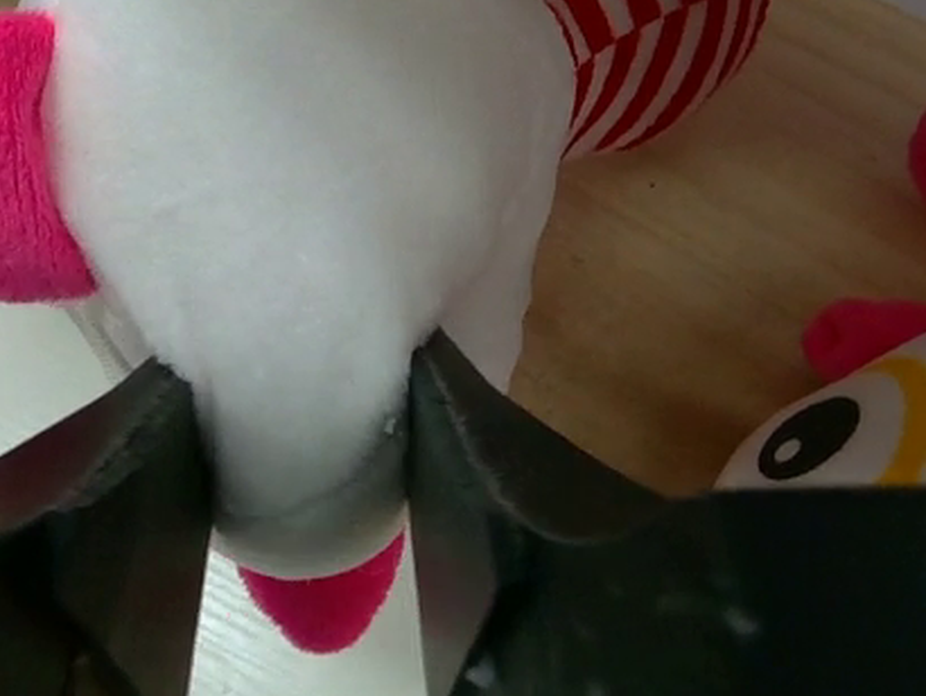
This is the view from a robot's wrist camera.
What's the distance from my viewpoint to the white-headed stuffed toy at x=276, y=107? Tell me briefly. Close to 11.6 cm.
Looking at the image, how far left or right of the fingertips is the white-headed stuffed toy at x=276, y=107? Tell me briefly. About 0.3 cm to the left, I think.
